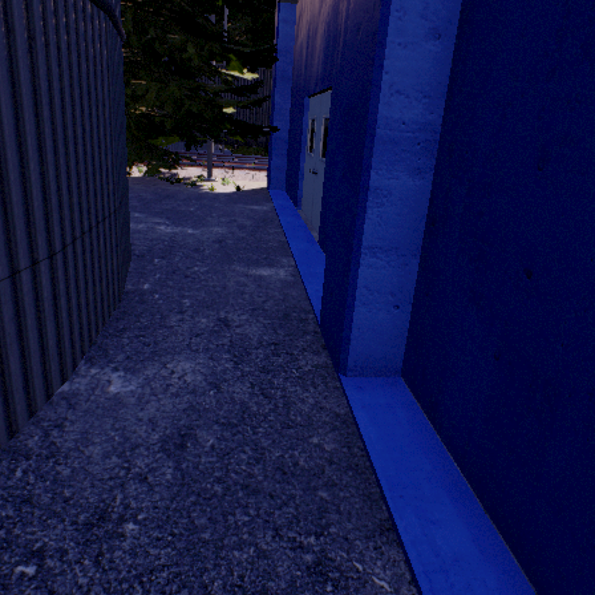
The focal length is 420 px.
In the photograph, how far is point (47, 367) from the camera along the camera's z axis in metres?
2.92

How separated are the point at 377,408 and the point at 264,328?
1.50m

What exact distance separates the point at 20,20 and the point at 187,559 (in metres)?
2.89

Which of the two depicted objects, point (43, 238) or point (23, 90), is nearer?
point (23, 90)

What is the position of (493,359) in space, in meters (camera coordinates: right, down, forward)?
(1.02, 0.31, 2.24)

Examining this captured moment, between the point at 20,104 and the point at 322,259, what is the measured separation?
14.7 feet

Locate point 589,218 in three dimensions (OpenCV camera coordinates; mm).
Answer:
(1120, -310, 1601)

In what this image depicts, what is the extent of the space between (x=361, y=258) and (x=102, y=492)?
2103mm

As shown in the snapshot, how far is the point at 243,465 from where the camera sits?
2590mm

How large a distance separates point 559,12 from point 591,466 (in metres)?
1.84

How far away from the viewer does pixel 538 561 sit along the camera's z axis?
1.95 meters

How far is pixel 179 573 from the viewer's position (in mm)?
1998

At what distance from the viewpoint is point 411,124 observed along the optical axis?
2.73 meters

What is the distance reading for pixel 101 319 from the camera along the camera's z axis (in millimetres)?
3926

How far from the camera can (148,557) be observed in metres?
2.05

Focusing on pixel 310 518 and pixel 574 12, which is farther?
pixel 310 518

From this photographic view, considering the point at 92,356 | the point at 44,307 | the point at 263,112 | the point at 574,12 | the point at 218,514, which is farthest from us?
the point at 263,112

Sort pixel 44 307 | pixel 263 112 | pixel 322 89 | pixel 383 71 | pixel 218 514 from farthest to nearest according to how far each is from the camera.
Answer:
pixel 263 112, pixel 322 89, pixel 44 307, pixel 383 71, pixel 218 514

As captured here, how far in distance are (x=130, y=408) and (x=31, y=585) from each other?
1162 millimetres

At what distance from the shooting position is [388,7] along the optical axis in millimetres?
2452

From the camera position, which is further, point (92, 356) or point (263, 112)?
point (263, 112)

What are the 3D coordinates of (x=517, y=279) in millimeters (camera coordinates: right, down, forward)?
(1056, -95, 2033)

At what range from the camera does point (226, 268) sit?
5760mm
